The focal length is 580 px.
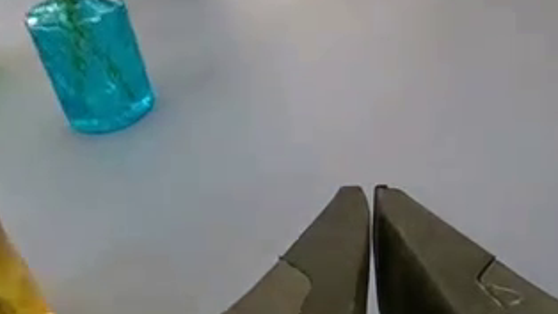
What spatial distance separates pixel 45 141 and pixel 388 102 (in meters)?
0.234

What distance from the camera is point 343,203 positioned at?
9.7cm

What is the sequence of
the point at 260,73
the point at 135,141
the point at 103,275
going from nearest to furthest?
the point at 103,275
the point at 135,141
the point at 260,73

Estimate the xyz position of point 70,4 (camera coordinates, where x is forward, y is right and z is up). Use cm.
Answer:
(36.2, -13.0, 9.6)

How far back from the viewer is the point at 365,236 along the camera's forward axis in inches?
3.26

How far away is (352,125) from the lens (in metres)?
0.365

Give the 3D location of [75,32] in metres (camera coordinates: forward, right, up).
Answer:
(0.363, -0.127, 0.078)

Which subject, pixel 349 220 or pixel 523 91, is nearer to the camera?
pixel 349 220

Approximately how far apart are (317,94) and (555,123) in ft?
0.509

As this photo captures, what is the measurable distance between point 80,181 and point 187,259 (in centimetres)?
10.3

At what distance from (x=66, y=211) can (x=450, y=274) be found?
0.308m

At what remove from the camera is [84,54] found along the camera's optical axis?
37.2cm

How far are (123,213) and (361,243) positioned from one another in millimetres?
273

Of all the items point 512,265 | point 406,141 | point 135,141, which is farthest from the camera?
point 135,141

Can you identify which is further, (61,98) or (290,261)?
(61,98)

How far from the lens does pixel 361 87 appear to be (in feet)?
1.299

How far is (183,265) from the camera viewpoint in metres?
0.297

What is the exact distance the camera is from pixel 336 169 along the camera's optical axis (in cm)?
33.6

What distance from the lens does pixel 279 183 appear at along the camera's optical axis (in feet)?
1.095

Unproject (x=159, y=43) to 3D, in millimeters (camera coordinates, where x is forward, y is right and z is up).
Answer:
(493, -102, 98)

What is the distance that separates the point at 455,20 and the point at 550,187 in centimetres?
20.0

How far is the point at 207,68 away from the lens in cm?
44.9
